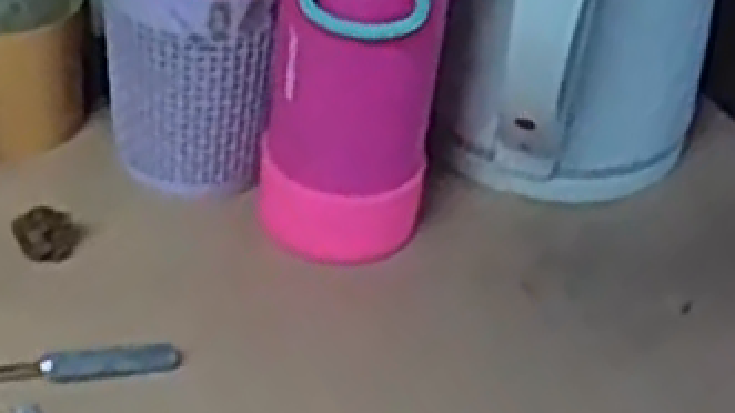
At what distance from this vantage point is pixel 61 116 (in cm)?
70.6

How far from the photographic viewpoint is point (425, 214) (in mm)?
713

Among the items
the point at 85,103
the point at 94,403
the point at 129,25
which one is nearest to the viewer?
the point at 94,403

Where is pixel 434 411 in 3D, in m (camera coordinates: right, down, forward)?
(0.029, 0.089, 0.621)

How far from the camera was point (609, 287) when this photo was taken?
68.2 cm

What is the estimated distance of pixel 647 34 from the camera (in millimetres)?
679

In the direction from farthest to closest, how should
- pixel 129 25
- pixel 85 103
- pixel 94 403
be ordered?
pixel 85 103
pixel 129 25
pixel 94 403

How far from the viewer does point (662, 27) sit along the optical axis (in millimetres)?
683

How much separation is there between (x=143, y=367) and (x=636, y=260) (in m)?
0.249

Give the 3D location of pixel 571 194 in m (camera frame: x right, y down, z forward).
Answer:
(0.103, -0.006, 0.723)

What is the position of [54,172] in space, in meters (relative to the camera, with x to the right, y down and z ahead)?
(-0.154, -0.017, 0.696)

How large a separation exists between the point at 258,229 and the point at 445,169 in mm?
112

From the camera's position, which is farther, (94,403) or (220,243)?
(220,243)

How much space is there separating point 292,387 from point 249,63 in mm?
149

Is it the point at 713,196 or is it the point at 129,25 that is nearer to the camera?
the point at 129,25

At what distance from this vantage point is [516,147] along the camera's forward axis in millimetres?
702

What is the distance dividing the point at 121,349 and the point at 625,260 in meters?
0.251

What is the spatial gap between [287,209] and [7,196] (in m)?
0.136

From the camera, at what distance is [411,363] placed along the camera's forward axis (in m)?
0.641

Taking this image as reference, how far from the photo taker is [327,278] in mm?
672

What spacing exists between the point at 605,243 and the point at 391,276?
11.1cm

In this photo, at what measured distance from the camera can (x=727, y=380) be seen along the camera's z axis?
637 mm

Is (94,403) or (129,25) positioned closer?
(94,403)
